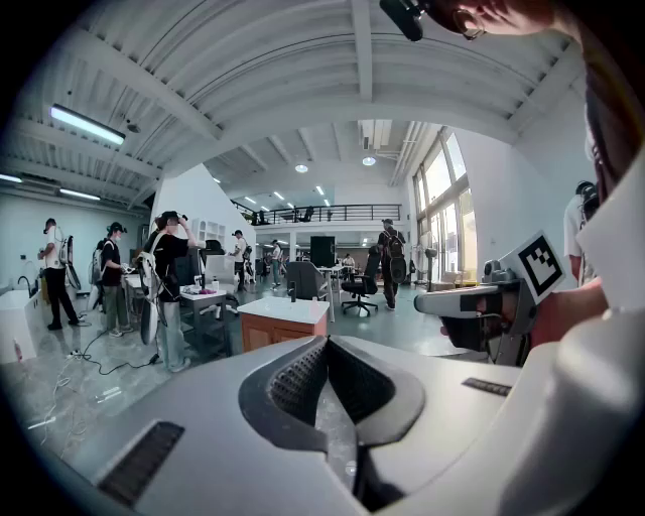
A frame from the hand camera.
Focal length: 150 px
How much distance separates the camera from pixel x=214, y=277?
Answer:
1.42 metres
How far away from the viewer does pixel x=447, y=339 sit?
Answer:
1.31 metres
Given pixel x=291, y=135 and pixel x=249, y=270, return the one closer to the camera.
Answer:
pixel x=249, y=270
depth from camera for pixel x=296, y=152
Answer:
6.31 metres
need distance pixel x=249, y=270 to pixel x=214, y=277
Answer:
2.54 metres
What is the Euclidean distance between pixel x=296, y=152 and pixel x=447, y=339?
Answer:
8.26 metres
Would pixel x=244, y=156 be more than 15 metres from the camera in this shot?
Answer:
no
